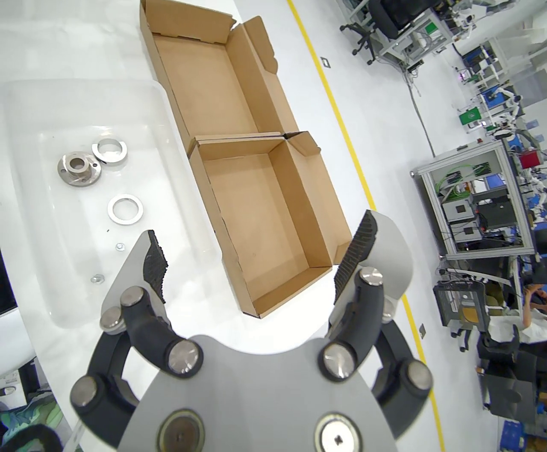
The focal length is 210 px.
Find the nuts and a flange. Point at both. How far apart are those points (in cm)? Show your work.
Nuts: pixel (120, 245), depth ≈ 32.2 cm
Flange: pixel (80, 170), depth ≈ 29.6 cm
Gap across the image ≈ 12.1 cm
Depth gap = 32.2 - 29.6 = 2.6 cm
Distance = √(gap across the image² + depth gap²) = √(12.1² + 2.6²) = 12.4 cm
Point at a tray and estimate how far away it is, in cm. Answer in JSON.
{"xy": [39, 256], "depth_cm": 27.0}
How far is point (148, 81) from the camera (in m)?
0.297
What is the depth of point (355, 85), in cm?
235.9
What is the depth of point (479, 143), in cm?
213.9
